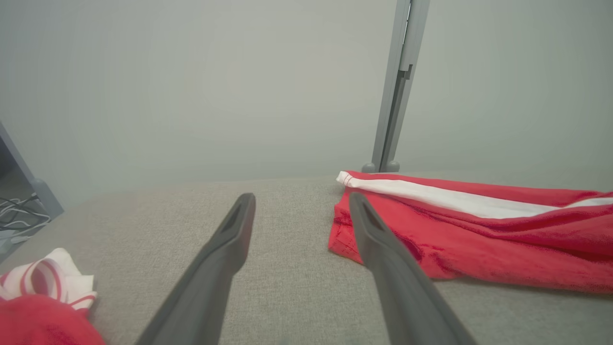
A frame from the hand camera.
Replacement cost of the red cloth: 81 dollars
is the point at (343, 206) further away than 50 centimeters from cam
(yes/no)
Answer: no
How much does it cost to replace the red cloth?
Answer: Replacing the red cloth costs 81 dollars.
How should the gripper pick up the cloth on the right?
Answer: Pinch a raised fold gently and lift slowly.
Which is more close to camera, the point at (429, 39) or the point at (43, 235)?
Answer: the point at (43, 235)
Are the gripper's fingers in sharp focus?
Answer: No, the gripper's fingers look dark and blurry in the foreground.
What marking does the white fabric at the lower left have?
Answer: The white fabric at the lower left has thin red stripes on it.
depth of the spot seen at (395, 86)
Answer: 58.7 centimeters
